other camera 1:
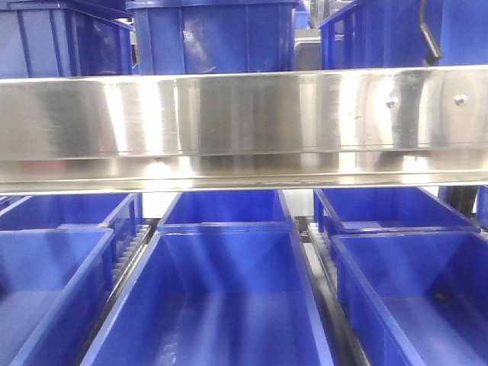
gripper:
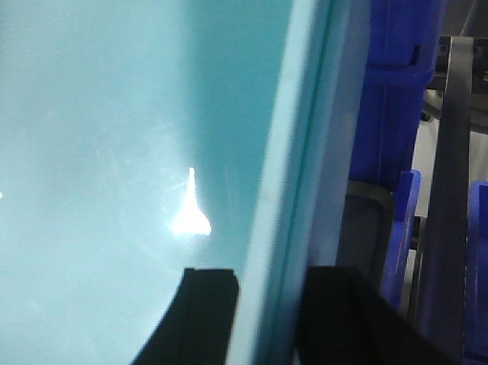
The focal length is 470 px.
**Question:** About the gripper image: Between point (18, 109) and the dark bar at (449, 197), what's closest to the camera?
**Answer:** Point (18, 109).

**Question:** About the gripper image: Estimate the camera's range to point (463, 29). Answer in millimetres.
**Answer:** 770 mm or so.

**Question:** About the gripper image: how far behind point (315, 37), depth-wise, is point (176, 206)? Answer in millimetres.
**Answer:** Around 101 mm deeper.

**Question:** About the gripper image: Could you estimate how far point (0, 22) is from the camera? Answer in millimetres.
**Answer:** That's 237 mm.

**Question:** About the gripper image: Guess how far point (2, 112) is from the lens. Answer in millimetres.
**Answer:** The depth is 231 mm.

